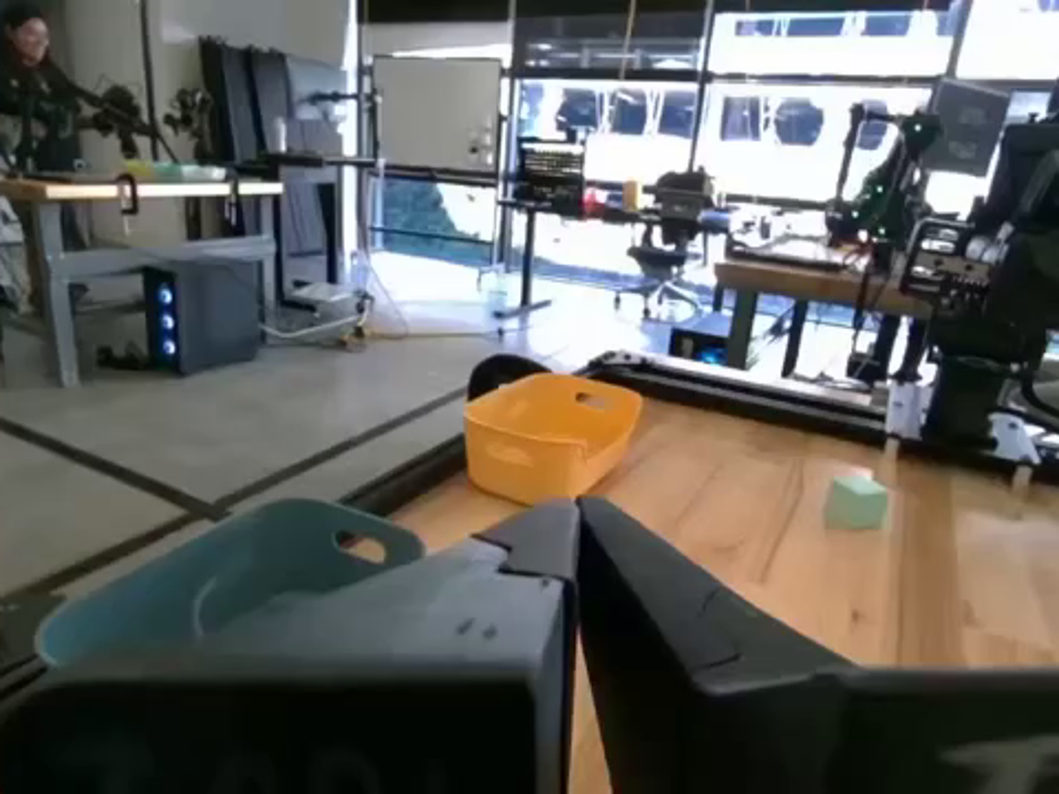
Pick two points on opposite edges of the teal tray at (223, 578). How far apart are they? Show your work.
Real size ≈ 15.9 cm
Edges: (35, 641), (378, 518)
Size in pixels = sqrt((378 - 35)^2 + (641 - 518)^2) = 364 px
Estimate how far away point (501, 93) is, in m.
4.551
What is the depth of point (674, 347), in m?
2.885
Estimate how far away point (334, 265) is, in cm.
464.3
